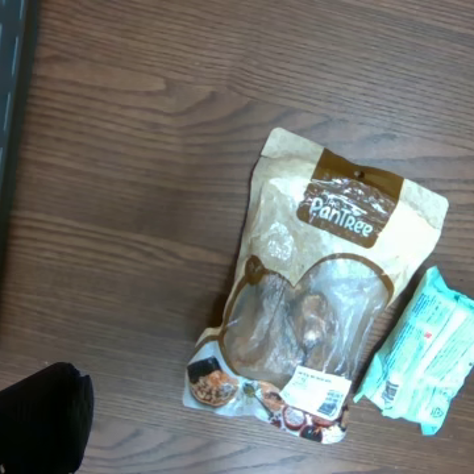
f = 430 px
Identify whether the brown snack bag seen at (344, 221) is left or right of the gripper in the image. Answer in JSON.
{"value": "right"}

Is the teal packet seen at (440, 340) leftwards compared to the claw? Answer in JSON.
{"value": false}

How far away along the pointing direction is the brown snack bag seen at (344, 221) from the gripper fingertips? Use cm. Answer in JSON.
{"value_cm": 23.8}

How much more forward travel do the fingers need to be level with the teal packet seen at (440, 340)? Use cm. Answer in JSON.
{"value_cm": 19.8}

